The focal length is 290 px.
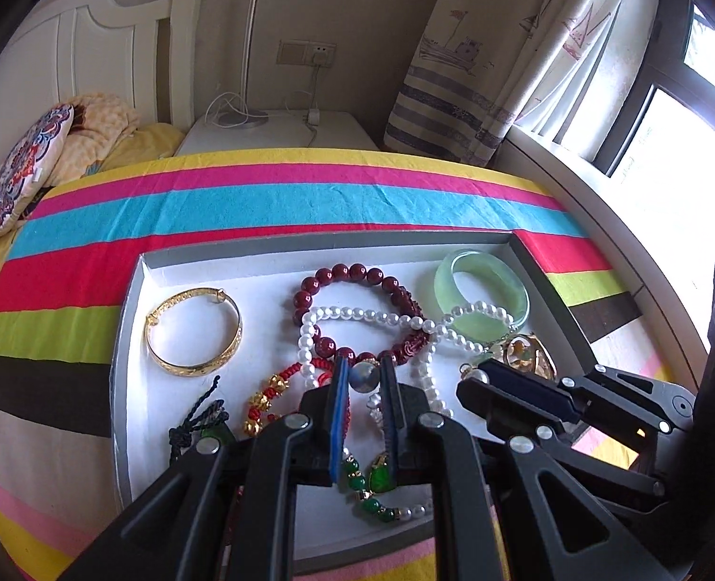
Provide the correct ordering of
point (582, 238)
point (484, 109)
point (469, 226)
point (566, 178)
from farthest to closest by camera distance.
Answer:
point (484, 109) → point (566, 178) → point (582, 238) → point (469, 226)

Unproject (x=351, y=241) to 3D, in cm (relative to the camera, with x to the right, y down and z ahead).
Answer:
(-0.4, -3.2, 19.0)

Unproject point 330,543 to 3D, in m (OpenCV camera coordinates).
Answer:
(-0.013, 0.117, 0.097)

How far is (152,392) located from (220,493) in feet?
0.327

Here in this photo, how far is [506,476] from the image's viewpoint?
2.37 inches

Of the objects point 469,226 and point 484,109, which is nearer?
point 469,226

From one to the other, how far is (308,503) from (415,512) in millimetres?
52

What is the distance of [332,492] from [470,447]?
0.085 meters

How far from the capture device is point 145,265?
0.470 feet

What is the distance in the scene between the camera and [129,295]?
12.3 centimetres

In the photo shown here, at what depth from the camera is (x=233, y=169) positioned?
26.6cm

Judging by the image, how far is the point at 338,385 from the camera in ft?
0.326

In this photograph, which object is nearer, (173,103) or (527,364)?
(527,364)

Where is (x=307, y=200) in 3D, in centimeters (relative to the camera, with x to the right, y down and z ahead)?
(-4.5, -8.1, 25.2)

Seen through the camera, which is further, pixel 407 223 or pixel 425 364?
pixel 407 223

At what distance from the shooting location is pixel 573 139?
541 mm

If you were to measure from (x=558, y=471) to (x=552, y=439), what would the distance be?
24 mm

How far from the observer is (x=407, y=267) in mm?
214

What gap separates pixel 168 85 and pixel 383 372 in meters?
0.986

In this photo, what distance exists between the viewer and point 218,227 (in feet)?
0.689

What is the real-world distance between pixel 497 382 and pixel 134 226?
0.287 m

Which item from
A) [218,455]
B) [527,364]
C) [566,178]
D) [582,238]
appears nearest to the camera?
[218,455]

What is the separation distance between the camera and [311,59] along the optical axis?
68.9 centimetres
